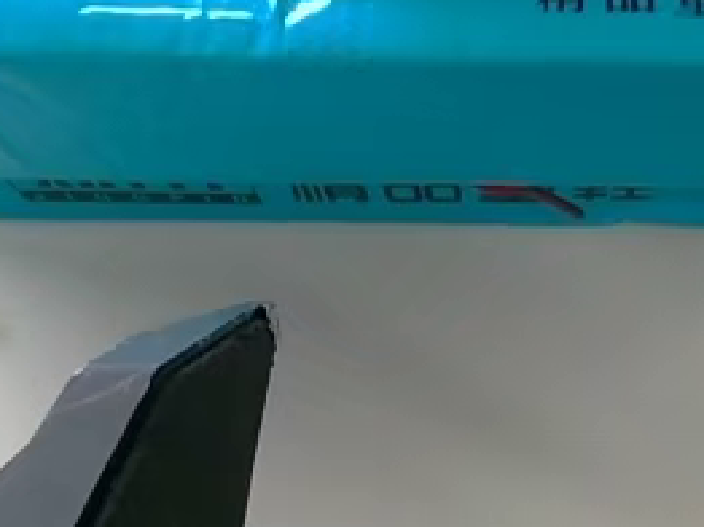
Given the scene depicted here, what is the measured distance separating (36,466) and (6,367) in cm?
15.6

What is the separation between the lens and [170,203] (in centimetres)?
21.4

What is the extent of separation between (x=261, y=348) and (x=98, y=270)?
5.14 inches

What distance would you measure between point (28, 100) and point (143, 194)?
0.043 metres

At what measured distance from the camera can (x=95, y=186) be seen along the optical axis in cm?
20.3

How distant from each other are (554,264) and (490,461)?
4.1 centimetres

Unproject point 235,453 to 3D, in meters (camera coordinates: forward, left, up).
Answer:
(0.093, 0.010, -0.016)

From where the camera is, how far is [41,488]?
71 mm

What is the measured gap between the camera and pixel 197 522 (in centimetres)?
8.3

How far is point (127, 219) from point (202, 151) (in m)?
0.050

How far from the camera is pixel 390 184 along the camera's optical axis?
0.626 ft

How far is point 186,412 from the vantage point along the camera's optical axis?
0.082 m

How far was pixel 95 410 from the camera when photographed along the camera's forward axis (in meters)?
0.078

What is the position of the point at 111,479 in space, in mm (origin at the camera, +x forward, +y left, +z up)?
(72, 15, -14)

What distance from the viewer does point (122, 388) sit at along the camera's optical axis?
0.263ft

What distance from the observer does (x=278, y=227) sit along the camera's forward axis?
21.9 cm

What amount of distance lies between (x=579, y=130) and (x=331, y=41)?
40 mm

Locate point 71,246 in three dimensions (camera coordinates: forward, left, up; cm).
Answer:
(22.9, 5.6, 0.3)
